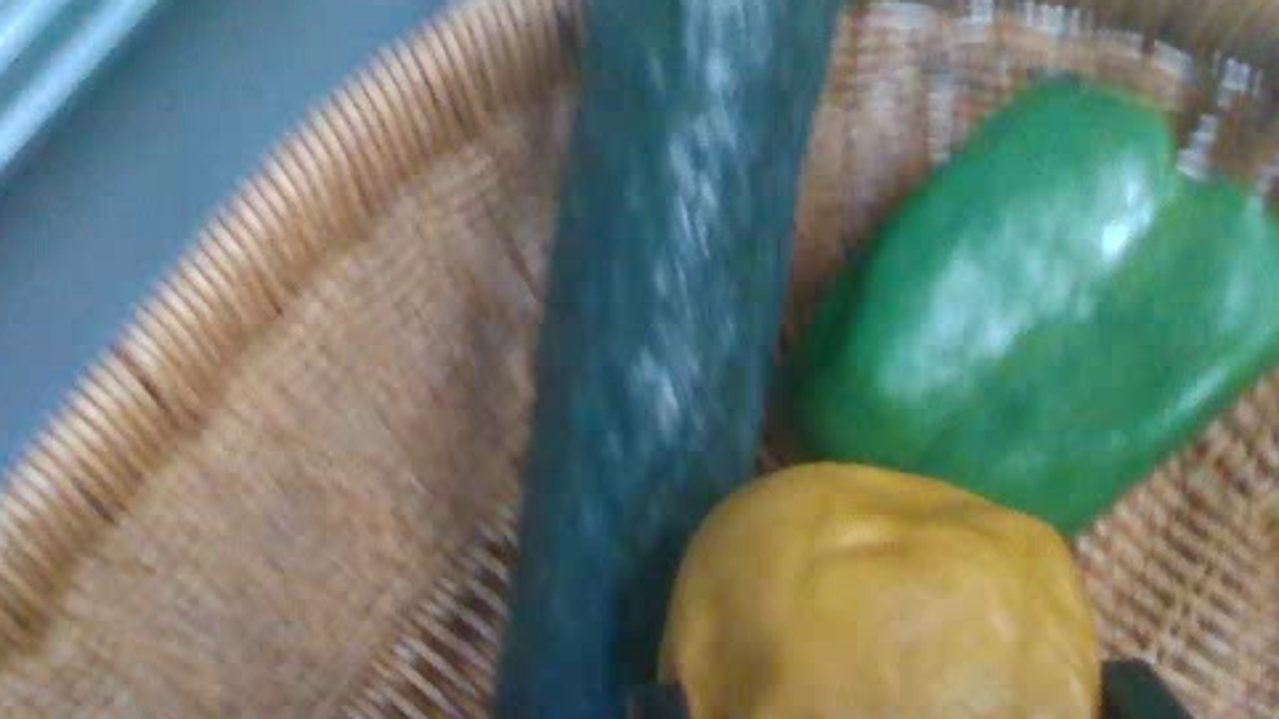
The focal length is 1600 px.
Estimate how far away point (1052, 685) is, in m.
0.164
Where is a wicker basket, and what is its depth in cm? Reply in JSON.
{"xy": [181, 691], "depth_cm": 28.9}
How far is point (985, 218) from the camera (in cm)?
25.7
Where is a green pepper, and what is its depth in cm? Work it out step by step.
Position in the image: (1065, 306)
Edge pixels: (911, 201), (1164, 454)
Apparent size = √((1164 - 911)² + (454 - 201)²) = 358 px
Actual size ≈ 5.8 cm
Depth = focal length · actual size / apparent size = 1600 · 5.8 / 358 = 25.9 cm
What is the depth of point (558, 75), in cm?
28.2
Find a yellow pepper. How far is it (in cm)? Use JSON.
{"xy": [882, 646], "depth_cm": 16.4}
